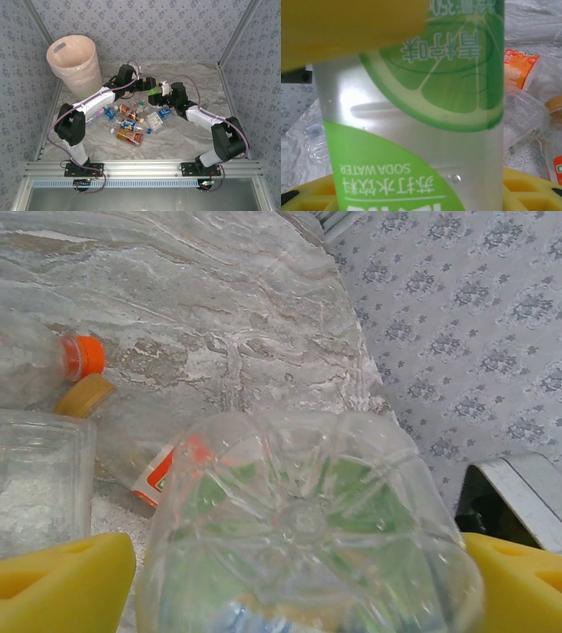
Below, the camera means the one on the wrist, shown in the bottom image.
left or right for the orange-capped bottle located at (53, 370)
left
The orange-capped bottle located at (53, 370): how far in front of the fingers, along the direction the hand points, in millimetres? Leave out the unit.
141
